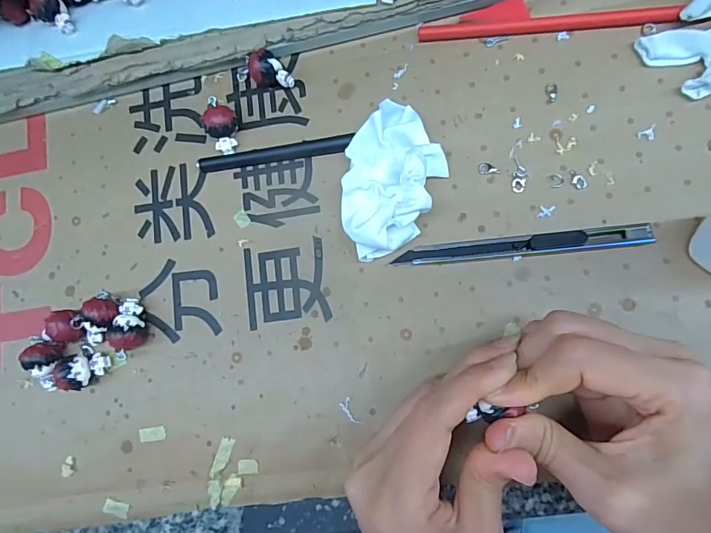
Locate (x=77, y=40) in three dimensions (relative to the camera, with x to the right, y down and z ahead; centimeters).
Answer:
(-17.7, -14.4, 28.2)

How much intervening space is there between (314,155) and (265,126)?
0.123ft

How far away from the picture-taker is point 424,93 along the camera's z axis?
0.876 ft

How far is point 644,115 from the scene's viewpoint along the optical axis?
247 mm

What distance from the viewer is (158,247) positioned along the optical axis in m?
0.277

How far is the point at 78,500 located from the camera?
264 millimetres

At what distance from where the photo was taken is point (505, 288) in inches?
9.61

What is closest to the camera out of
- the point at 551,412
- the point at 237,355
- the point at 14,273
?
the point at 551,412

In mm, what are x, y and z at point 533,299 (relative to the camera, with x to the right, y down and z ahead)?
(96, 18, 241)

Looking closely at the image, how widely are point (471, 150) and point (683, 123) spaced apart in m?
0.113

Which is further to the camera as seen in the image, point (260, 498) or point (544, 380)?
point (260, 498)

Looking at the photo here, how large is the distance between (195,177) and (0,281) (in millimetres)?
145

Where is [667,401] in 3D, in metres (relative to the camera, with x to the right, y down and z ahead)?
(0.114, 0.049, 0.162)

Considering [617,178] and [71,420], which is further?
[71,420]

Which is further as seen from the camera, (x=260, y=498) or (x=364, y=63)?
(x=364, y=63)

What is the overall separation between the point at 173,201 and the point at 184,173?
0.75 inches

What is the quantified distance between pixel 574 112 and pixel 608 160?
0.033 meters

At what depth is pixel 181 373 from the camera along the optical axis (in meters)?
0.263

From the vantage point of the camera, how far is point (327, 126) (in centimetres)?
27.3

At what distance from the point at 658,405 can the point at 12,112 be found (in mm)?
392

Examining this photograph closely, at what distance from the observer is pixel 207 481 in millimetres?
253

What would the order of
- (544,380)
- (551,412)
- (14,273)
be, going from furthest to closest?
1. (14,273)
2. (551,412)
3. (544,380)

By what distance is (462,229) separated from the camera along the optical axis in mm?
252
